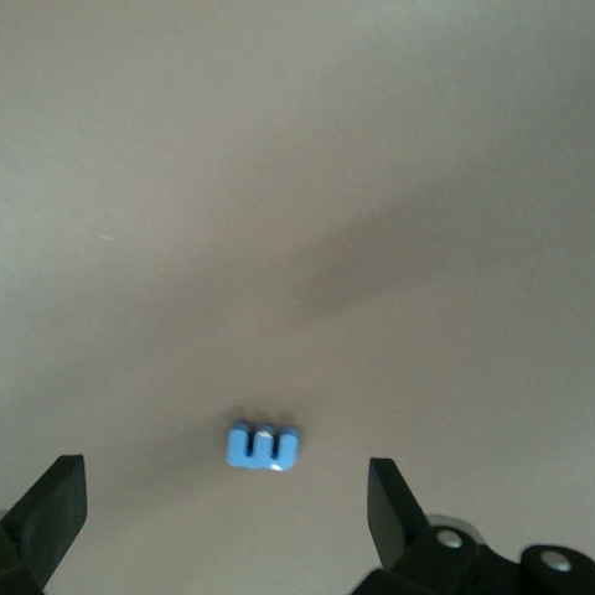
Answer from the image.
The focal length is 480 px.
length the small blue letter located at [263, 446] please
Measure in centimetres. 3.9
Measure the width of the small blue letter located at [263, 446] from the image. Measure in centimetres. 2.5
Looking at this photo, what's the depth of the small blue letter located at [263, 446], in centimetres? 25.9
